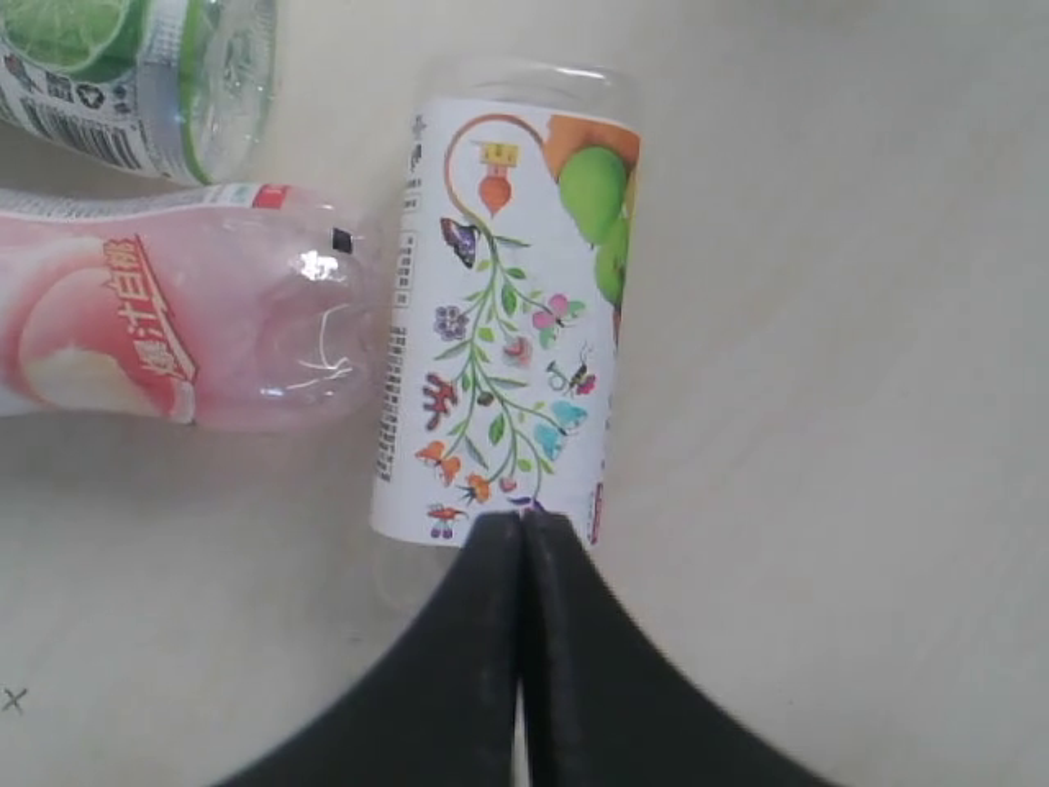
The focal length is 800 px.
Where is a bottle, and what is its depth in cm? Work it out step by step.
Location: (213, 307)
Edges: (191, 192), (191, 422)
Apparent size = 422 - 192 = 230 px
Real size ≈ 5.7 cm
Distance from the camera = focal length · real size / apparent size = 800 · 5.7 / 230 = 19.8 cm
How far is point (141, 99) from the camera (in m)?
0.19
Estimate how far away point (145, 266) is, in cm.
18.8
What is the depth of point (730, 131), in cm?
26.5
